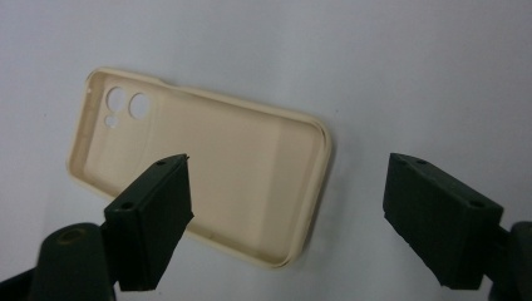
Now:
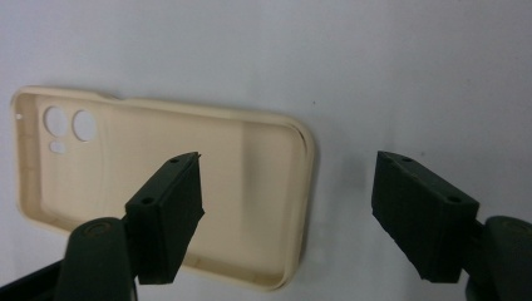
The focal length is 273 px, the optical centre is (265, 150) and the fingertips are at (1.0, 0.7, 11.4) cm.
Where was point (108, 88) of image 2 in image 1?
[168, 75]
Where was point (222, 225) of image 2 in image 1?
[240, 205]
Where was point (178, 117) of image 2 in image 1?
[220, 107]
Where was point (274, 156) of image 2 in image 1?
[296, 149]
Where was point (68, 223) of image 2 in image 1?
[104, 187]
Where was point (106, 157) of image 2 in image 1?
[150, 134]
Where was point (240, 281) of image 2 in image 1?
[247, 256]
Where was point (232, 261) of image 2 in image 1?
[242, 239]
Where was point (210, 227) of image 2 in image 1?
[228, 208]
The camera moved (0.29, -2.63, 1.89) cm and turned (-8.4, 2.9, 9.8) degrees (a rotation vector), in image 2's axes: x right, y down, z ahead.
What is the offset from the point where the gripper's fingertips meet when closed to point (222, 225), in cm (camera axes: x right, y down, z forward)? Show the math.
Match in image 1: (240, 205)
Lens distortion: small
With the camera's turn undone = (240, 205) rotated by (8.4, -2.9, -9.8) degrees = (233, 169)
Shift in y = 169 − 225 = -56 px
Pixels from centre = 169 − 150 = 19 px
Depth = (focal length × move down − pixels from centre × move ahead) ÷ shift = (273 × (-2.63) − 19 × 1.89) ÷ (-56) = (-717.99 − 35.91) ÷ (-56) = -753.9 ÷ (-56) = 13.5 cm
Right of the camera = (x − centre x) × depth ÷ focal length = (222 − 265) × 13.5 ÷ 273 = -2.1 cm
Down from the camera = (y − centre y) × depth ÷ focal length = (225 − 150) × 13.5 ÷ 273 = 3.7 cm
Offset = (right, down, depth) − fingertips = (-2.1, 3.7, 13.5) − (1.0, 0.7, 11.4) = (-3.1, 3.0, 2.1) cm
If I closed now, would that point be between the fingertips? no
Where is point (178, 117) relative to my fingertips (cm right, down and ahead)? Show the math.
Match in image 1: (220, 107)
Lens distortion: small
With the camera's turn undone = (220, 107) rotated by (8.4, -2.9, -9.8) degrees = (193, 74)
Shift in y = 74 − 117 = -43 px
Pixels from centre = 74 − 150 = -76 px
Depth = (focal length × move down − pixels from centre × move ahead) ÷ shift = (273 × (-2.63) − (-76) × 1.89) ÷ (-43) = (-717.99 − (-143.64)) ÷ (-43) = -574.35 ÷ (-43) = 13.4 cm
Right of the camera = (x − centre x) × depth ÷ focal length = (178 − 265) × 13.4 ÷ 273 = -4.3 cm
Down from the camera = (y − centre y) × depth ÷ focal length = (117 − 150) × 13.4 ÷ 273 = -1.6 cm
Offset = (right, down, depth) − fingertips = (-4.3, -1.6, 13.4) − (1.0, 0.7, 11.4) = (-5.3, -2.3, 2.0) cm
If I closed now, would that point be between the fingertips? no
